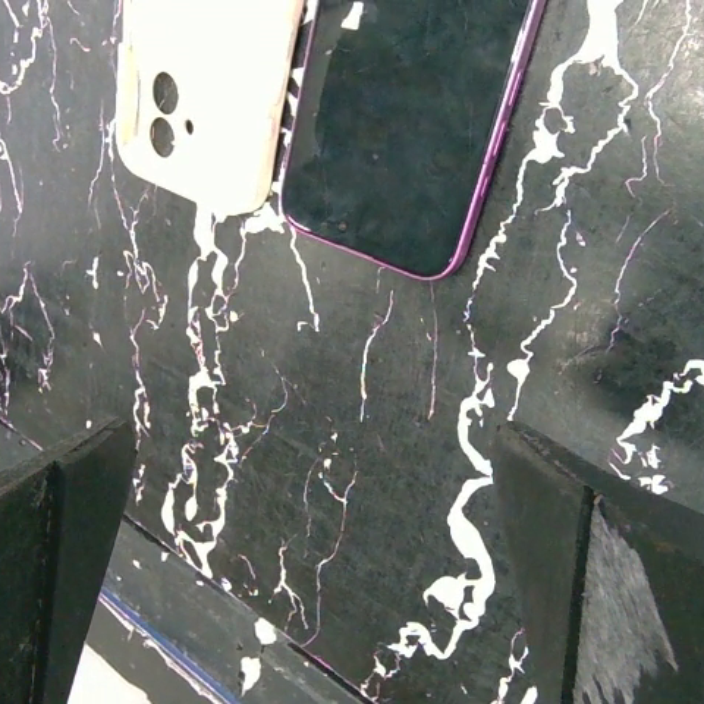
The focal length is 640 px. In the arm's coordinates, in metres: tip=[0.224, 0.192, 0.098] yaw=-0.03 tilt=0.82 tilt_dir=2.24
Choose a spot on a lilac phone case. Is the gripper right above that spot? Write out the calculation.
Lilac phone case: at (525, 40)
Spot straight below the gripper: (458, 353)
Offset right in the picture: about 0.018 m
Offset up in the picture: about 0.095 m
Picture right, in the arm's axes = (cos(yaw), sin(yaw)) = (cos(-0.03), sin(-0.03)) = (1.000, -0.030)
Picture up, in the arm's axes = (-sin(yaw), cos(yaw)) = (0.030, 1.000)
Move = offset right * picture right + offset up * picture up = 0.018 * (1.000, -0.030) + 0.095 * (0.030, 1.000) = (0.021, 0.094) m
Goal = tip + move = (0.224, 0.192) + (0.021, 0.094) = (0.245, 0.286) m
Distance to move = sqrt(0.021^2 + 0.094^2) = 0.096 m
Lined up (within 0.02 m)? 0.096 >= 0.02, so no
